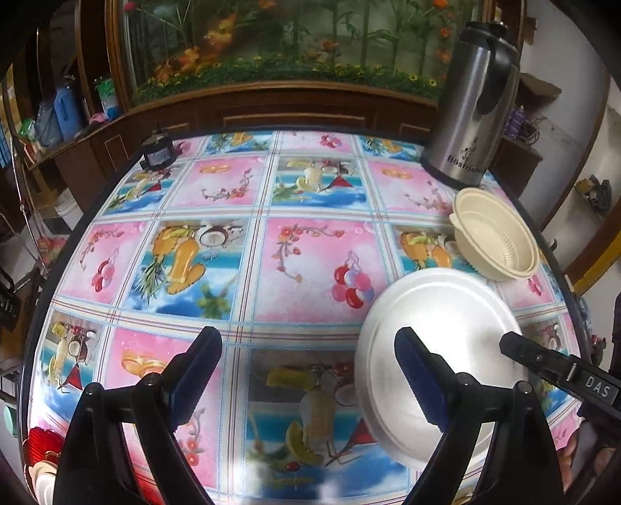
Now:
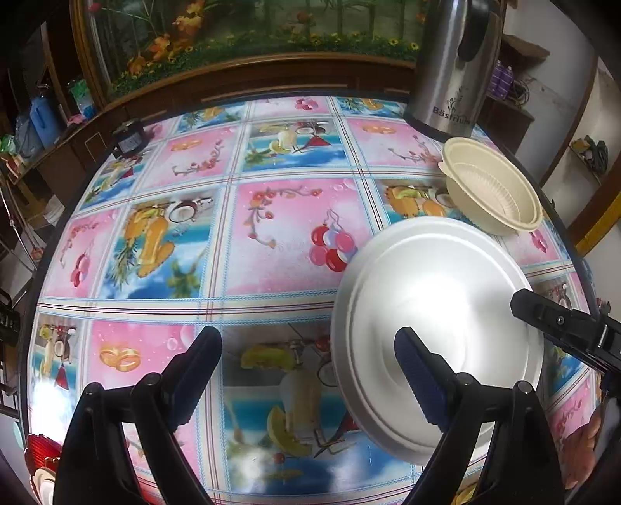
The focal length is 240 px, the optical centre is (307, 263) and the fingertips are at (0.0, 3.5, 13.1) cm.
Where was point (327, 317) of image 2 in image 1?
[345, 347]
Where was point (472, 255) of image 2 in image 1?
[472, 302]
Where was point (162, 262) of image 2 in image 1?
[192, 283]
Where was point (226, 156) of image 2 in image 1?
[255, 187]
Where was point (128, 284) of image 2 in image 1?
[156, 299]
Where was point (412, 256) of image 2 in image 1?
[422, 301]
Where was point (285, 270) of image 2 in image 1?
[309, 303]
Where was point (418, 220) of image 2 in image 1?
[428, 271]
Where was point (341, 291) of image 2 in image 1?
[364, 330]
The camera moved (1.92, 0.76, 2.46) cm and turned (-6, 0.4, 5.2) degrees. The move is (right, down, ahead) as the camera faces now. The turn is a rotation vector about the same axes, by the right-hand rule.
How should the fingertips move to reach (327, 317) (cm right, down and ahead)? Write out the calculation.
Match in image 1: (345, 347)
Lens distortion: too large to triangulate
Depth ≈ 15.9 cm
Right of the camera = (x − centre x) × depth ÷ focal length = (327 − 307) × 15.9 ÷ 240 = 1.3 cm
Down from the camera = (y − centre y) × depth ÷ focal length = (317 − 263) × 15.9 ÷ 240 = 3.6 cm
Offset = (right, down, depth) − fingertips = (1.3, 3.6, 15.9) − (0.0, 3.5, 13.1) = (1.3, 0.1, 2.8) cm
Between the fingers? no
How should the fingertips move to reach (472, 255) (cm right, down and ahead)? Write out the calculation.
Match in image 1: (472, 302)
Lens distortion: too large to triangulate
Depth ≈ 13.6 cm
Right of the camera ≈ 11.3 cm
Down from the camera ≈ -0.5 cm
Offset = (right, down, depth) − fingertips = (11.3, -0.5, 13.6) − (0.0, 3.5, 13.1) = (11.3, -4.0, 0.5) cm
Between the fingers? no
